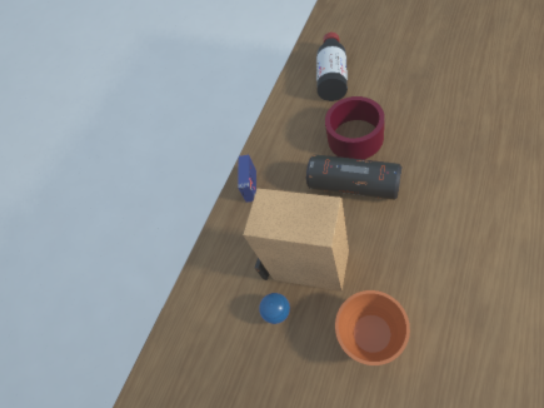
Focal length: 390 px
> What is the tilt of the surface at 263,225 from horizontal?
0 deg.
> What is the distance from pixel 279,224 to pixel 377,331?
19.8 cm.
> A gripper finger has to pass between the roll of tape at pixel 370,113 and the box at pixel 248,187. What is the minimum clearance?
12.7 cm.
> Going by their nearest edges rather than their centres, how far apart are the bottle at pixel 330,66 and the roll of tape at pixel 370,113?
4.0 cm.
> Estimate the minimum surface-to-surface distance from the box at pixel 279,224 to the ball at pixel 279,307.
2.3 cm.
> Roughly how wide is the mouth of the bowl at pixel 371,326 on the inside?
7.9 cm.
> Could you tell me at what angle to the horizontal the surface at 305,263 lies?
90 deg.
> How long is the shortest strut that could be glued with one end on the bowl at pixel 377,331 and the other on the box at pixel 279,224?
2.4 cm.
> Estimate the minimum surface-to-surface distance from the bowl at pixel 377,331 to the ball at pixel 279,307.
6.8 cm.
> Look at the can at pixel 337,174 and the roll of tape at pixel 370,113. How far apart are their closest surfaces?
1.9 cm.
